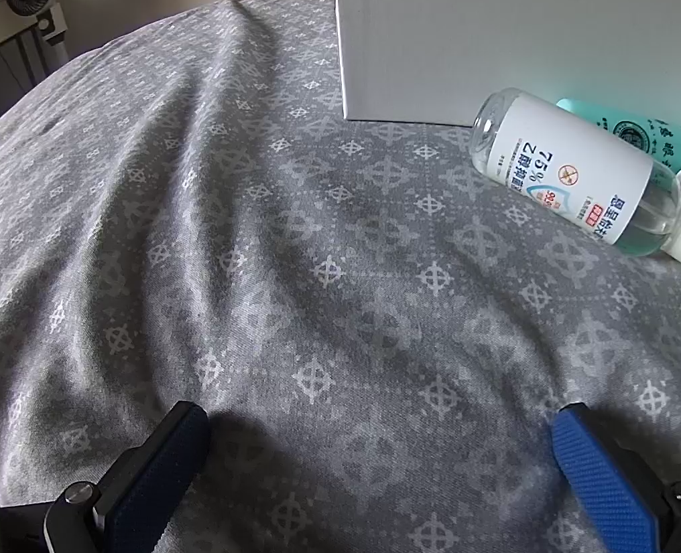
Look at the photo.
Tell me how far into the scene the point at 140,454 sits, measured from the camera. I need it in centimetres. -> 8.6 centimetres
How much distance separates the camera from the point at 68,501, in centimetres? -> 6.5 centimetres
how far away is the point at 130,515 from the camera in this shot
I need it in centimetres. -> 6.9 centimetres
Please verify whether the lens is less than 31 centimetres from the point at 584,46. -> yes
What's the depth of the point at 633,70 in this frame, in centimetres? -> 14.2 centimetres
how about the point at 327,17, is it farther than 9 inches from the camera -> yes
